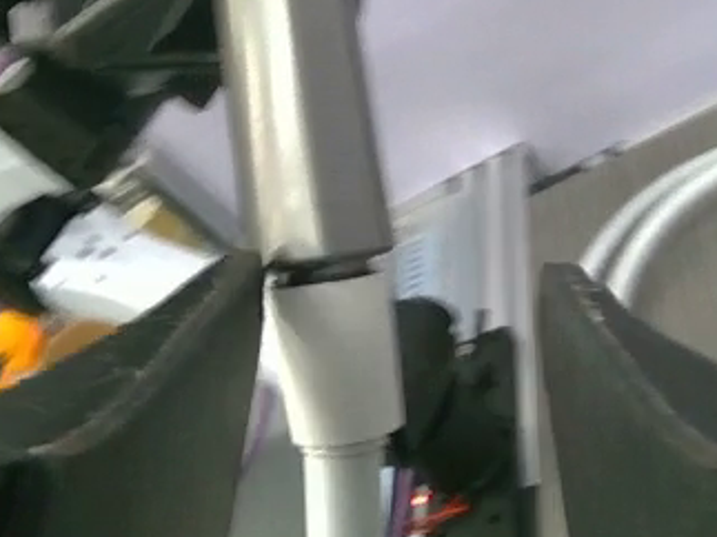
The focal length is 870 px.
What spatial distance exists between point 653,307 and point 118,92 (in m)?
0.372

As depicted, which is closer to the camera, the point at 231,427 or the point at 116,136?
the point at 231,427

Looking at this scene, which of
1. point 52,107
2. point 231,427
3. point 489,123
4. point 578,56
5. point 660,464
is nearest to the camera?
point 660,464

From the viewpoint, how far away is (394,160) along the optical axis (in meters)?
0.811

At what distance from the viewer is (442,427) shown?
0.529 meters

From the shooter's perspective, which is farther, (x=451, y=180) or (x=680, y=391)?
(x=451, y=180)

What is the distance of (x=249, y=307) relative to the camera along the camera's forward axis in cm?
14.2

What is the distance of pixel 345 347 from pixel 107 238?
0.431m

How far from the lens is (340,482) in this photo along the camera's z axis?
0.155 metres

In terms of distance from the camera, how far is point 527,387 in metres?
0.592

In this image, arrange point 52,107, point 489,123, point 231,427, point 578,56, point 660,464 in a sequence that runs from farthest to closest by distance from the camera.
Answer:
point 489,123 → point 578,56 → point 52,107 → point 231,427 → point 660,464

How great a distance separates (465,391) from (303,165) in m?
0.431

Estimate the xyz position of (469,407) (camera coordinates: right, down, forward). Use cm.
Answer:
(7.0, 8.5, 55.1)

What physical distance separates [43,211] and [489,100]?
0.384 metres

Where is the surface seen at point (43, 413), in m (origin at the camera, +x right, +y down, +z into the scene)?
(-0.029, 0.013, 0.084)

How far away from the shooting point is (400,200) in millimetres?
845

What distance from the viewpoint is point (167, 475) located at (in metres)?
0.100

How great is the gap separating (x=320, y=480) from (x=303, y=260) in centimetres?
4.0

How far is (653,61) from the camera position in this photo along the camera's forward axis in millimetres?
696

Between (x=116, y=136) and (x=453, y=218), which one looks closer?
(x=116, y=136)

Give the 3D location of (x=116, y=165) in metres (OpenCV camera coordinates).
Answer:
(-0.099, -0.043, 0.362)

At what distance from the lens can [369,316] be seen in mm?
151

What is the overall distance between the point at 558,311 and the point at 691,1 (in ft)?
2.008
